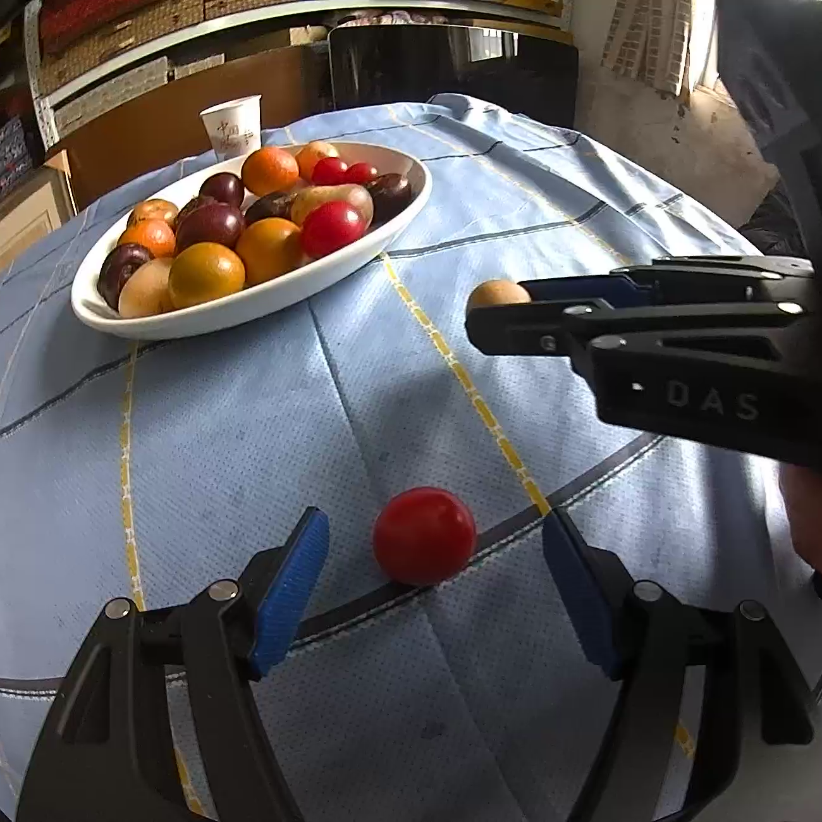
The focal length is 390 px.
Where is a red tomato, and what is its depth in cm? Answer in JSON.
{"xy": [424, 532], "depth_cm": 10.2}
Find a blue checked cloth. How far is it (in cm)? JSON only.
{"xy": [136, 437], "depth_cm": 14.1}
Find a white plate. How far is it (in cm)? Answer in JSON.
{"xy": [234, 309], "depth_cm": 14.4}
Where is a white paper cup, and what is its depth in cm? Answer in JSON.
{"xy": [234, 121], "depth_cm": 28.8}
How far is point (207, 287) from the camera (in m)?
0.138
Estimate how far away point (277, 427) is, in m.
0.147
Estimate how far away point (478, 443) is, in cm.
14.8
